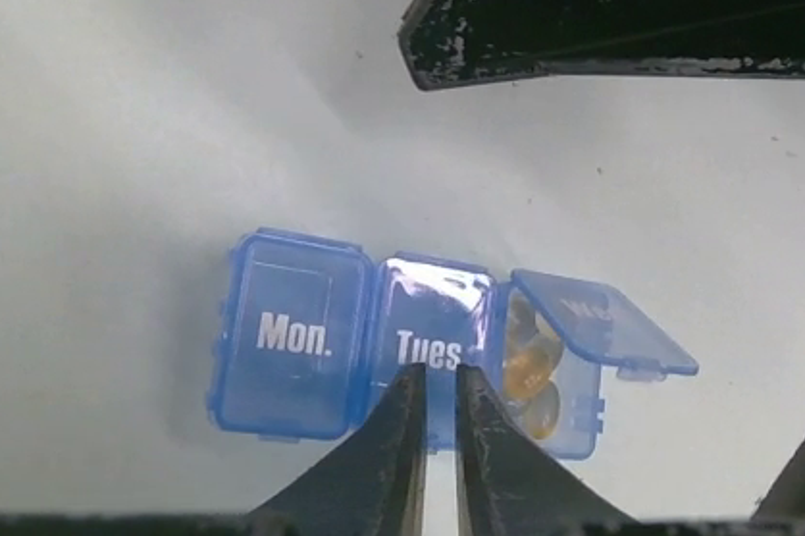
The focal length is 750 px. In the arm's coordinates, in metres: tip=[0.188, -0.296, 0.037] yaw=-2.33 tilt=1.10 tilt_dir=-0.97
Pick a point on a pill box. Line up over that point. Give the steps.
Pill box: pixel (322, 324)
Where the gripper would land: (426, 363)
Offset right in the picture ≈ -0.022 m
Offset up in the picture ≈ 0.007 m
Picture right, in the arm's axes = (cos(yaw), sin(yaw)) = (cos(-2.33), sin(-2.33)) = (-0.688, -0.725)
Picture up, in the arm's axes = (-sin(yaw), cos(yaw)) = (0.725, -0.688)
Move = offset right × picture right + offset up × picture up = -0.022 × (-0.688, -0.725) + 0.007 × (0.725, -0.688) = (0.020, 0.011) m
New position = tip + move = (0.188, -0.296) + (0.020, 0.011) = (0.208, -0.285) m
Length of the move = √(0.020² + 0.011²) = 0.023 m
Lined up already (within 0.02 m)? 0.023 ≥ 0.02, so no
